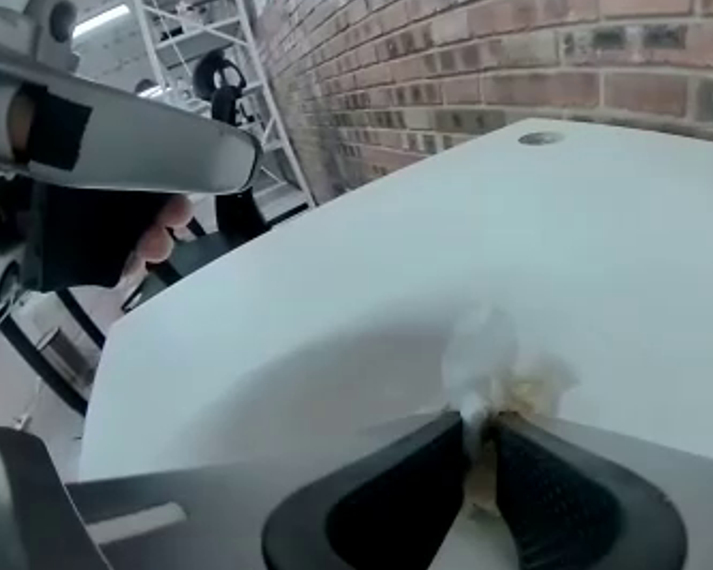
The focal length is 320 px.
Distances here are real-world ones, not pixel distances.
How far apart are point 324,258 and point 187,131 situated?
0.165m

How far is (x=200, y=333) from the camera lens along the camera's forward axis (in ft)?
0.800

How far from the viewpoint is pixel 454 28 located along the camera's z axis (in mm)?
454

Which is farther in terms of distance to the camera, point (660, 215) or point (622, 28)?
point (622, 28)

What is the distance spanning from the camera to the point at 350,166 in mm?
1318

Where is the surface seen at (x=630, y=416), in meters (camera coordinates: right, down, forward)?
(0.092, 0.051, 0.083)

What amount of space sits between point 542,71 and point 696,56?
0.727 ft

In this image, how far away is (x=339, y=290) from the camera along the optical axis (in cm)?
21.8

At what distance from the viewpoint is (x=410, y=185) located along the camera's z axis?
322 mm

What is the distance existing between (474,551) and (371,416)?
0.219ft

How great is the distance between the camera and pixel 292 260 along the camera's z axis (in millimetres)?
278

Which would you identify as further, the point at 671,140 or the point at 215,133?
the point at 671,140

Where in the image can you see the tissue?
(489, 361)

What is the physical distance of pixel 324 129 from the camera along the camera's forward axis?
1.383 m

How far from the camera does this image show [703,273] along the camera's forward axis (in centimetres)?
10.2

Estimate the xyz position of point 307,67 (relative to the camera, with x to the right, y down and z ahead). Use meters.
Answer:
(-0.255, -0.870, 1.220)

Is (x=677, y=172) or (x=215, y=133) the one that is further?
(x=677, y=172)

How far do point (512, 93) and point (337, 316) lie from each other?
0.466m
